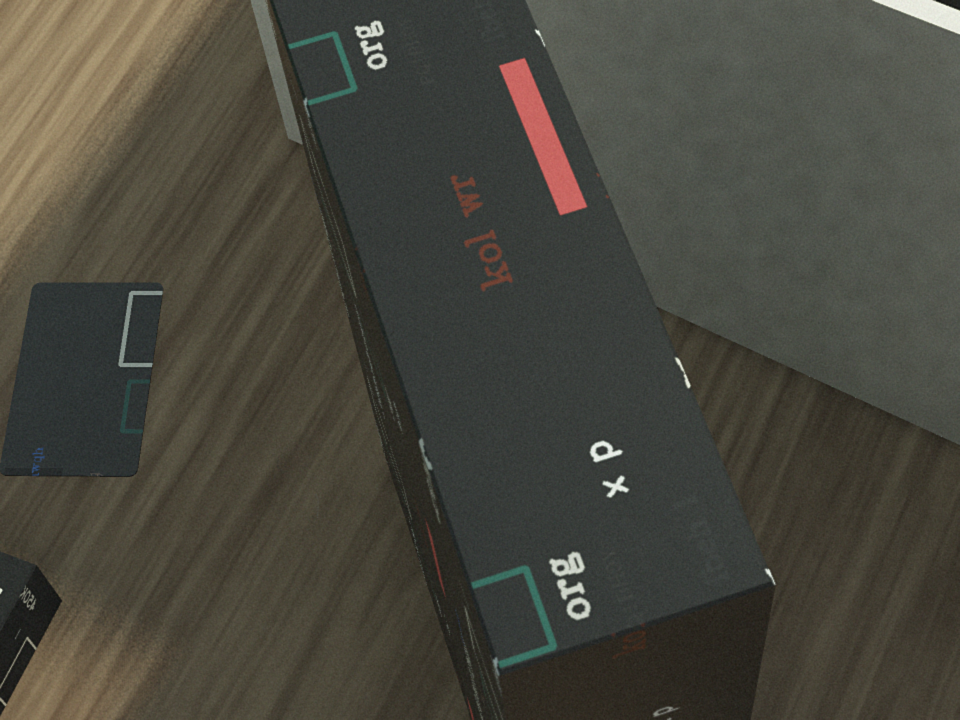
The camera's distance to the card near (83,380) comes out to seven hundred thirty-three millimetres.
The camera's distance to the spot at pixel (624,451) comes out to three hundred eighty-six millimetres.
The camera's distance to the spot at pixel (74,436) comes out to seven hundred twenty-two millimetres.
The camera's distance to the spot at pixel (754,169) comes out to six hundred seventeen millimetres.
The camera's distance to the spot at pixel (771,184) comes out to six hundred nineteen millimetres.
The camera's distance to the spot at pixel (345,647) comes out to six hundred seventy-four millimetres.
